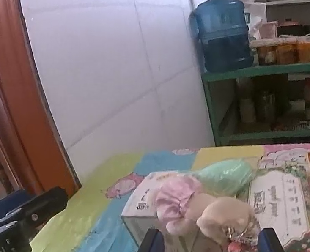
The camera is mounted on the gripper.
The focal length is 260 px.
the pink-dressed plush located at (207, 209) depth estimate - 21 cm
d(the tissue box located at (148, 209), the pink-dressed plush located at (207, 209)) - 8 cm
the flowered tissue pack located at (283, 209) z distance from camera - 21 cm
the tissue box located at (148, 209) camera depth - 27 cm
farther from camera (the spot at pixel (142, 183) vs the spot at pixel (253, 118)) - the spot at pixel (253, 118)
